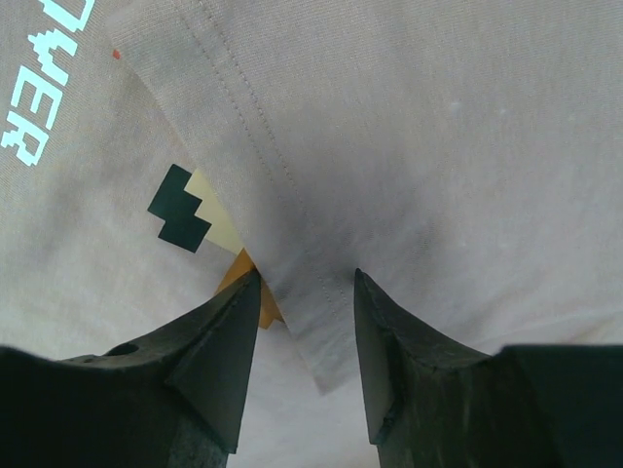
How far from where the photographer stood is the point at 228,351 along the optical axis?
0.10 m

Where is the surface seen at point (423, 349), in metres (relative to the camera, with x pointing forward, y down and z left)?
(0.075, 0.023, -0.021)

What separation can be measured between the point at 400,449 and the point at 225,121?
95 mm

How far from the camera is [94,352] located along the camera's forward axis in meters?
0.16

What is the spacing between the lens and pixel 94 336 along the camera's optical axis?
159 millimetres

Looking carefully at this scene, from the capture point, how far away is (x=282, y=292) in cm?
15.3

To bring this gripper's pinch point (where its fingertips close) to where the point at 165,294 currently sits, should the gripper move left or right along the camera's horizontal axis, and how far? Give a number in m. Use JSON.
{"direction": "left", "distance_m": 0.055}

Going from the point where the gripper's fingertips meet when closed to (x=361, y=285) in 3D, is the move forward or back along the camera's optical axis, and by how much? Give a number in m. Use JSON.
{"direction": "back", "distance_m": 0.023}

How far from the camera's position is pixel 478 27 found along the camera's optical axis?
4.31 inches

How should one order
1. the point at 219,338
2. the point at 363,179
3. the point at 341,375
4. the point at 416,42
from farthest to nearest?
the point at 341,375 → the point at 363,179 → the point at 416,42 → the point at 219,338

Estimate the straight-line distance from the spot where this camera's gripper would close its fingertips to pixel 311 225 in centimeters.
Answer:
2.3

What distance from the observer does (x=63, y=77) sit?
0.10 metres

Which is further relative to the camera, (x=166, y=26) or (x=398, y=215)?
(x=398, y=215)

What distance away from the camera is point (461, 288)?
0.17 metres

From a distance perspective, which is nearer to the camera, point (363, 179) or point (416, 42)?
point (416, 42)

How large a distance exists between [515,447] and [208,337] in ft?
0.22

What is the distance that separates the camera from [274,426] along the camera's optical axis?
8.26 inches

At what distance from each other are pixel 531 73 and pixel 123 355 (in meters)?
0.13

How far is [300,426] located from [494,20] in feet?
0.68

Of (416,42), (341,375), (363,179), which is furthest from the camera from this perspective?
(341,375)

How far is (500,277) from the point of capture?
0.16 metres

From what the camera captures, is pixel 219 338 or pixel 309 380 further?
pixel 309 380

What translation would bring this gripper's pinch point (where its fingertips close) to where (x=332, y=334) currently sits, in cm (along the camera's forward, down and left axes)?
(2.3, 2.8, -1.1)

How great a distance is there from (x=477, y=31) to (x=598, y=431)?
0.366 ft

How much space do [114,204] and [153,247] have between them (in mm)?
20

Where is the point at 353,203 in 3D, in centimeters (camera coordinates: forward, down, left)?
(13.7, -1.0, -1.2)

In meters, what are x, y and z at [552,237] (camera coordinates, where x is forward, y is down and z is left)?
(0.155, 0.002, -0.095)
